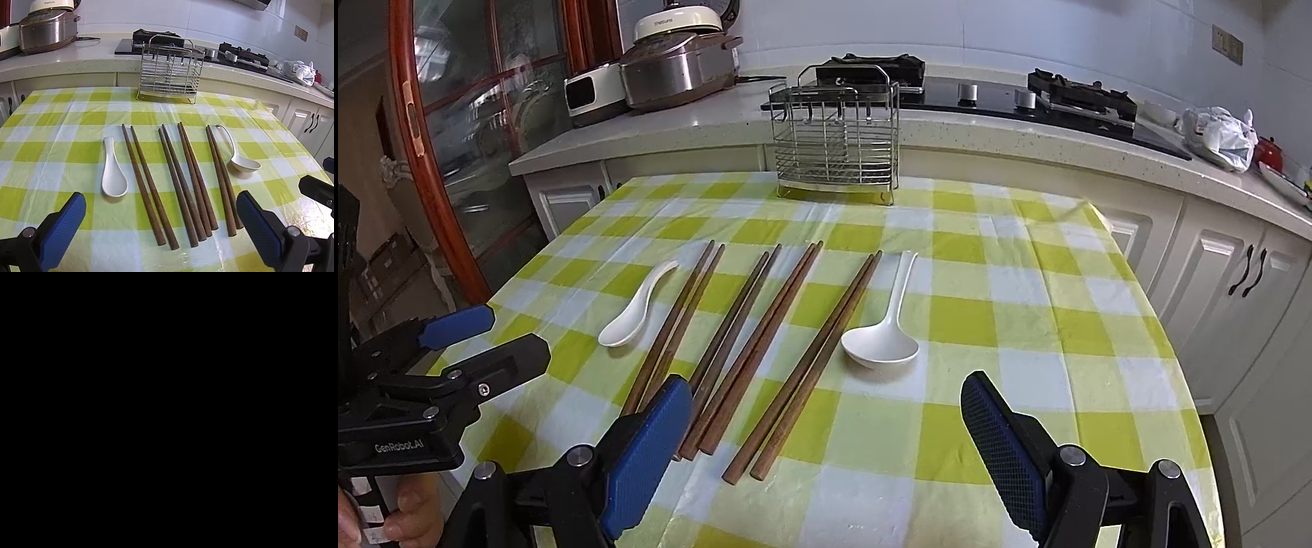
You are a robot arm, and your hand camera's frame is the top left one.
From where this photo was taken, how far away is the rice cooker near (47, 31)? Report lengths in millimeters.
524 mm
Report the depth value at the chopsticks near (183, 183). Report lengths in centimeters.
26.7 cm
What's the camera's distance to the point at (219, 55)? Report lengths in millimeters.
777 mm
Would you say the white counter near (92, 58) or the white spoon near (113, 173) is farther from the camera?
the white counter
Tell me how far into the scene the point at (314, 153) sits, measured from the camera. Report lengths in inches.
39.3 in
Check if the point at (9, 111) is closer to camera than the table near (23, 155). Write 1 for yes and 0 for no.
0
